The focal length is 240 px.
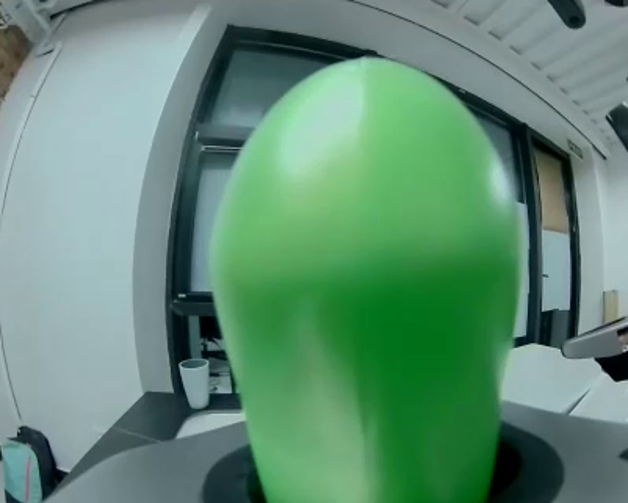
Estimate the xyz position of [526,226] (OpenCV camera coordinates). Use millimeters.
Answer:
(1818, -273, 1527)

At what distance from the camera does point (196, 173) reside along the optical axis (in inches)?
45.89

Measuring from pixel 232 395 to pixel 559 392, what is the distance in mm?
1415

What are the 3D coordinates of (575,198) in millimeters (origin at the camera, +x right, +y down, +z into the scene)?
(2794, -707, 1590)

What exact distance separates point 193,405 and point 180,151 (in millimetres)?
1089

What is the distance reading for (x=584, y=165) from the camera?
57.77 inches

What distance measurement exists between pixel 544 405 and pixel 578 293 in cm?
204.4

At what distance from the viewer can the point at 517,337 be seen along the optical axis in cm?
141.8

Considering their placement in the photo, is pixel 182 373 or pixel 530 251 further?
pixel 530 251

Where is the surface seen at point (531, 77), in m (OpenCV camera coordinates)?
(1.608, -1.508, 1.171)

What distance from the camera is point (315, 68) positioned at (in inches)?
54.89

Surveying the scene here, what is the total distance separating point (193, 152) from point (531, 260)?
2.521 meters

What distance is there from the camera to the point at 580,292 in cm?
147.0

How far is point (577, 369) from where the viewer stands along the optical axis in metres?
0.762

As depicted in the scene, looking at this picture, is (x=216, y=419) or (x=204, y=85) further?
(x=204, y=85)

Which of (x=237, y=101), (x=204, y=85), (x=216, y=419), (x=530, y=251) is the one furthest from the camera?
(x=530, y=251)

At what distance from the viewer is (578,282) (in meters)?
1.493

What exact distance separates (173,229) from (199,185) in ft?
0.852

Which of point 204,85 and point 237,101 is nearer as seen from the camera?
point 204,85

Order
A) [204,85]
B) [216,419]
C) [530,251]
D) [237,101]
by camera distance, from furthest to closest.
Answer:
[530,251] > [237,101] > [204,85] > [216,419]

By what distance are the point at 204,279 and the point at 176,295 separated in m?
0.152

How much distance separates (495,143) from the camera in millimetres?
1600

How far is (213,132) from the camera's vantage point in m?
1.144
